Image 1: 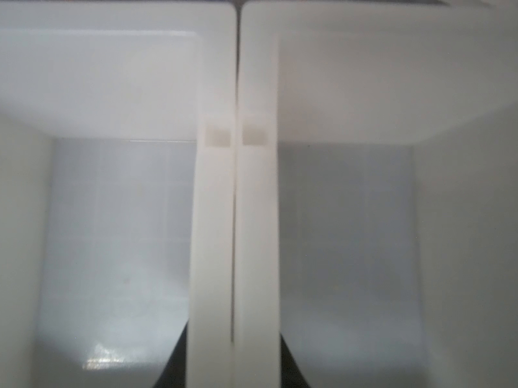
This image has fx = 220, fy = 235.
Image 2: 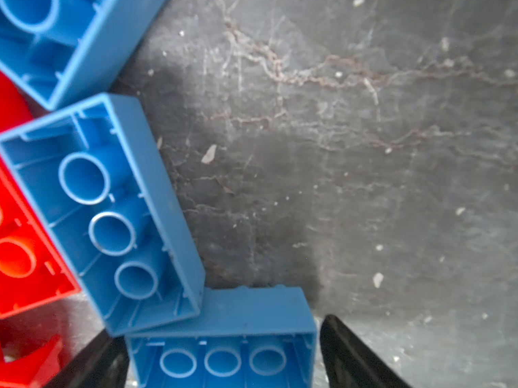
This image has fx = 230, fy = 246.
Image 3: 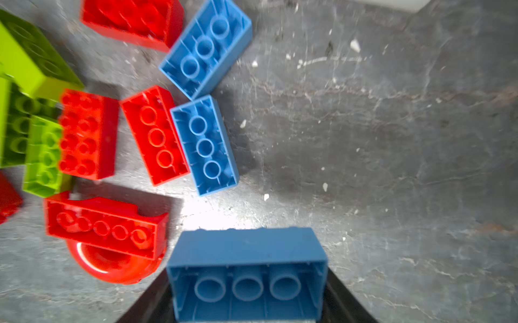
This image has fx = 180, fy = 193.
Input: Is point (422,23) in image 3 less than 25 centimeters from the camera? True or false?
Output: true
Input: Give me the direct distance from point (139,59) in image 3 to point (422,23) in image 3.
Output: 22.0 centimeters
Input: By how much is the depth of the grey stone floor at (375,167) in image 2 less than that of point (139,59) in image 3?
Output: 6.4 centimeters
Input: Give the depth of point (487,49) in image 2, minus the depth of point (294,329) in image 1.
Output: -5.8 centimeters
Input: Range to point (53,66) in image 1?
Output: 7.1 centimeters
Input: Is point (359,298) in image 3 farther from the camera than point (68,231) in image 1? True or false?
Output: true
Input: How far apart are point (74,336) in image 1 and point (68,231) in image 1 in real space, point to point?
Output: 6.0 centimeters
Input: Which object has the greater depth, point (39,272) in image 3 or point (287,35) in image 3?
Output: point (39,272) in image 3
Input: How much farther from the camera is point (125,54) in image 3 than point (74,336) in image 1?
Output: 3.2 centimeters
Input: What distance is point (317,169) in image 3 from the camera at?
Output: 15.2 centimeters
